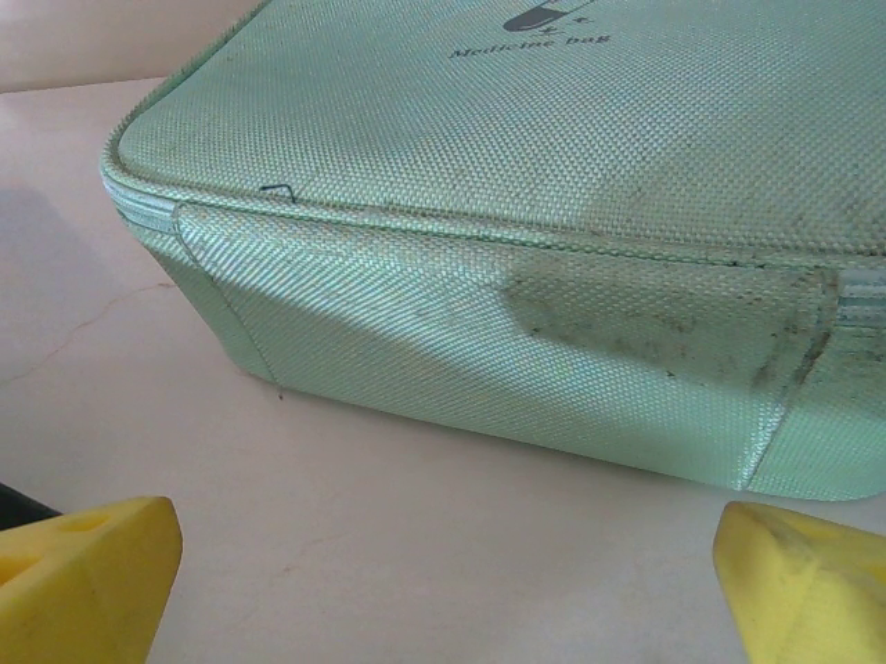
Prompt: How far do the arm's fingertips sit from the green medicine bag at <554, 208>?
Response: 0.068 m.

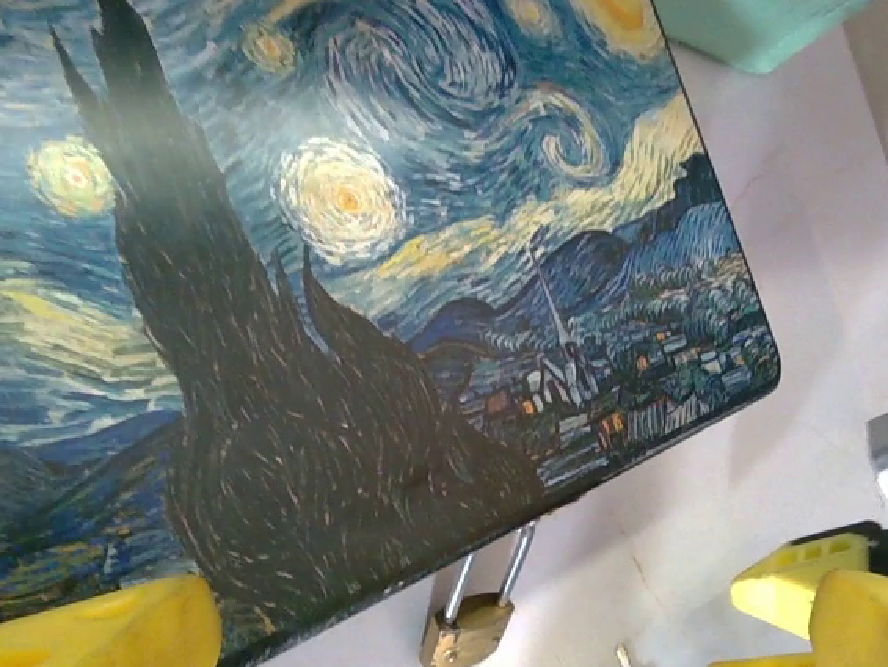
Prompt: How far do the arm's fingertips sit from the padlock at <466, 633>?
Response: 0.126 m.

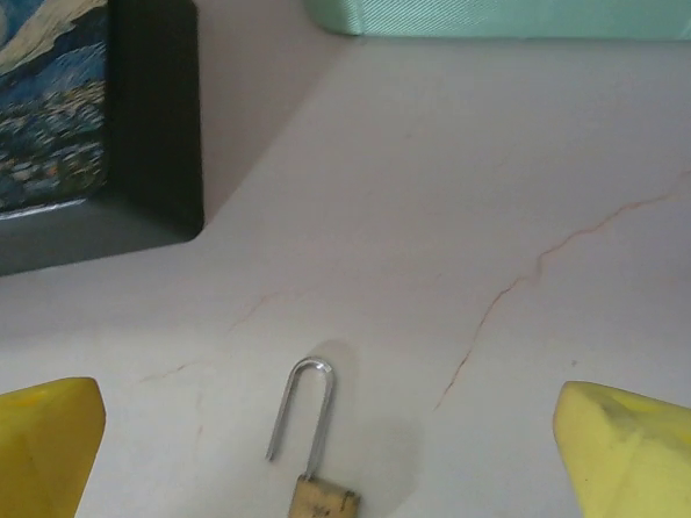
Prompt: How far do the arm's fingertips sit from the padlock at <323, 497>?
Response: 0.139 m.

